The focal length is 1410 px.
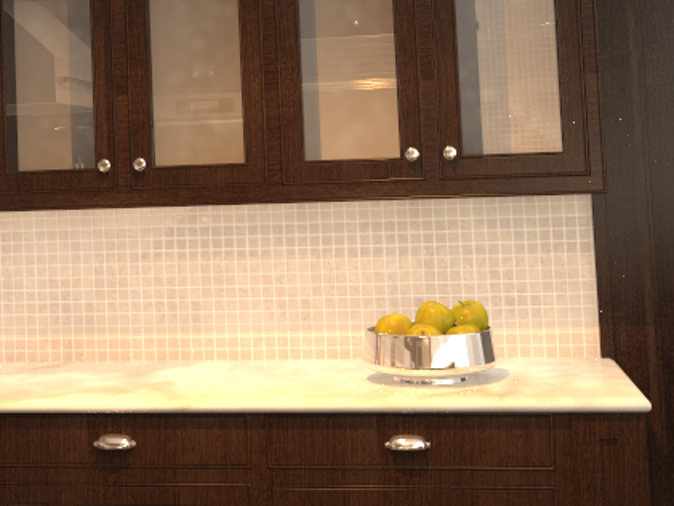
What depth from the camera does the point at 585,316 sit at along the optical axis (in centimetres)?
383

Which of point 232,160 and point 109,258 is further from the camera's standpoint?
point 109,258

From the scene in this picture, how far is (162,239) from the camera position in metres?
3.90

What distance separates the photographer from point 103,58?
3571 mm

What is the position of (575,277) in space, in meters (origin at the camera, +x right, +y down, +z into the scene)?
(0.61, 0.06, 3.83)

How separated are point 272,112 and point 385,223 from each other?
49 centimetres

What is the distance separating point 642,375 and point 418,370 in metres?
0.75

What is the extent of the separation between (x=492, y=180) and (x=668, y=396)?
82 centimetres

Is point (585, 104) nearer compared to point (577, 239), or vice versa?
point (585, 104)

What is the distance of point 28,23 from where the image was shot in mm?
3584

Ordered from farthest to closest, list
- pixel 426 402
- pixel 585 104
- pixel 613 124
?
pixel 613 124
pixel 585 104
pixel 426 402

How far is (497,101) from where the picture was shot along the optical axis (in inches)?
139

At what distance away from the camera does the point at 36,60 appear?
3589 mm

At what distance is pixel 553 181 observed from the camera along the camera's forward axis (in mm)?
3519

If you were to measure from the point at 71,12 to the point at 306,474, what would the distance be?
1296 millimetres

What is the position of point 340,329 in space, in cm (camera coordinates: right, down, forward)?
(0, 20, 388)

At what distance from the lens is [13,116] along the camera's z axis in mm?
3603

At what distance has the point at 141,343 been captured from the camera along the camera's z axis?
392 cm

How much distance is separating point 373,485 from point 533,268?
2.77 feet

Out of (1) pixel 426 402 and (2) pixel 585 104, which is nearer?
(1) pixel 426 402

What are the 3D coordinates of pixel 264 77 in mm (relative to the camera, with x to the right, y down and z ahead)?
(-179, -439, 3547)

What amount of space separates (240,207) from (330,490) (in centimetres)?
90

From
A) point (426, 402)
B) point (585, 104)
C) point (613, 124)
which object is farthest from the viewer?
point (613, 124)
